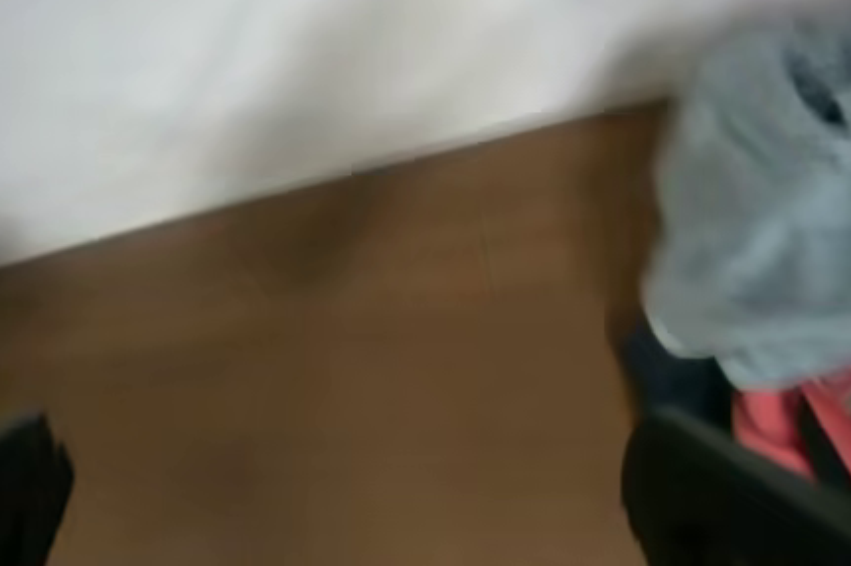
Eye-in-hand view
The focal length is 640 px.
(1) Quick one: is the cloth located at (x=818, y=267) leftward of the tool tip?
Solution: No
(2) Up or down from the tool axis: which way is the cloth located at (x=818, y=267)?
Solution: Down
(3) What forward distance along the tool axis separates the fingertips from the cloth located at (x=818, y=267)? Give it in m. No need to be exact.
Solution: 0.17 m
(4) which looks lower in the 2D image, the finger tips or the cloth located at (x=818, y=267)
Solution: The finger tips
